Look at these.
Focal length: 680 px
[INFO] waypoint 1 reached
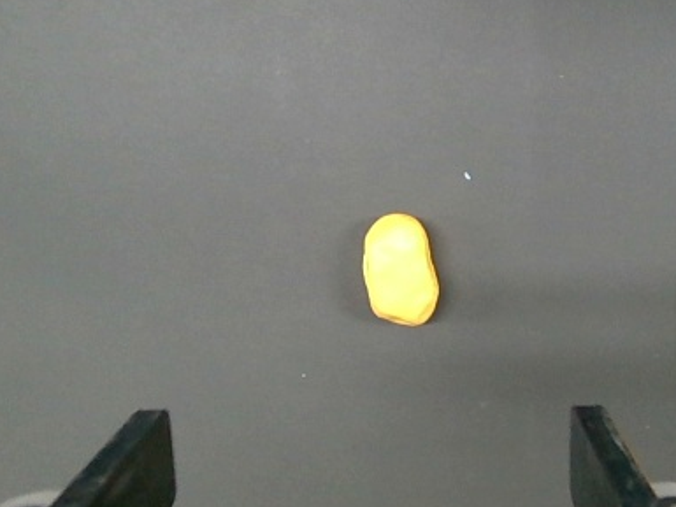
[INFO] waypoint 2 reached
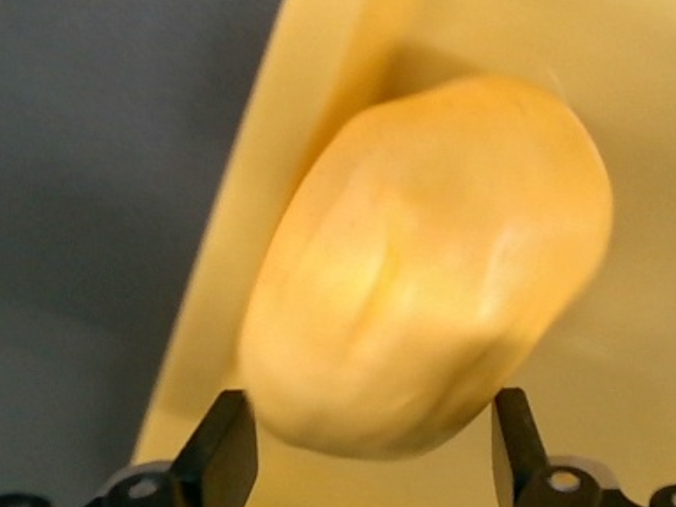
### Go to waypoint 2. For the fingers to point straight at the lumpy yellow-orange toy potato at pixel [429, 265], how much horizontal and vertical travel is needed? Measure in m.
Go 0.013 m right and 0.053 m up.

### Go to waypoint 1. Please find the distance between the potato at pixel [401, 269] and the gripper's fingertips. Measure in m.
Close to 0.388 m.

